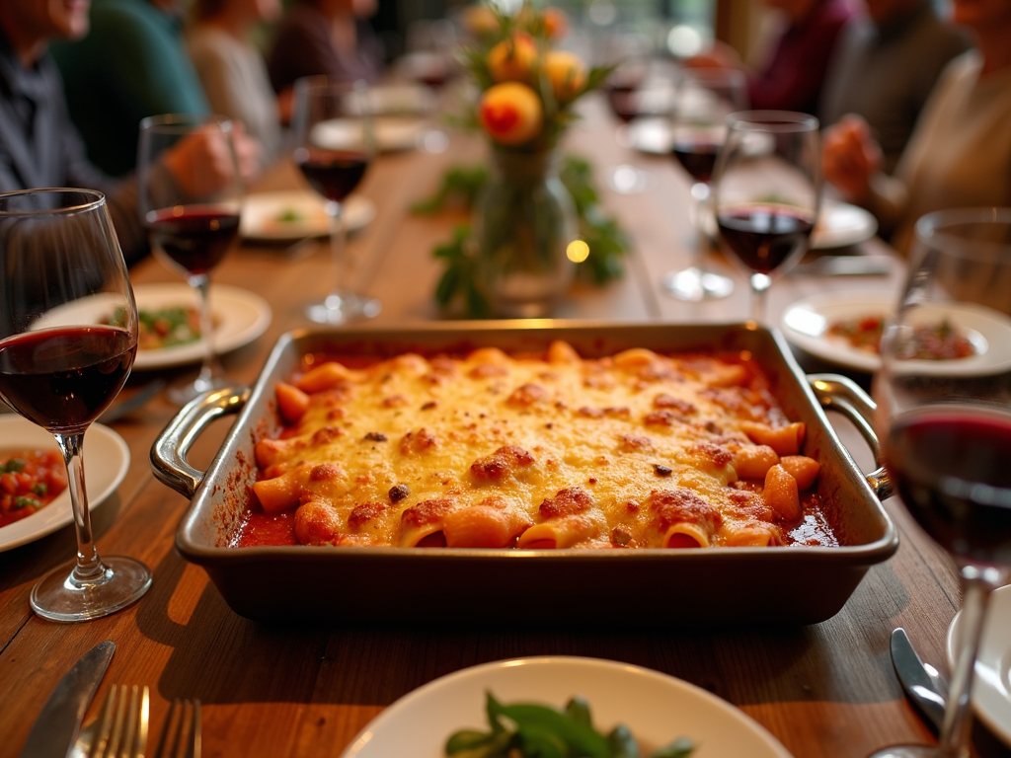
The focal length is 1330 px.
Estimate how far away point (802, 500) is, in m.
0.761
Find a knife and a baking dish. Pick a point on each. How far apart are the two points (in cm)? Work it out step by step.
Knife: pixel (919, 680), depth ≈ 67.8 cm
Baking dish: pixel (531, 573), depth ≈ 67.3 cm
Difference across the image ≈ 20.5 cm
Depth difference = 67.8 − 67.3 = 0.5 cm
Distance = √(difference across the image² + depth difference²) = √(20.5² + 0.5²) = 20.5 cm
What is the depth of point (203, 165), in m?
0.921
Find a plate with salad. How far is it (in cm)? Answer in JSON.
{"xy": [183, 323], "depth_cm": 103.9}
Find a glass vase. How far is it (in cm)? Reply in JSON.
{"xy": [524, 235], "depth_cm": 108.1}
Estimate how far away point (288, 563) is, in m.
0.672
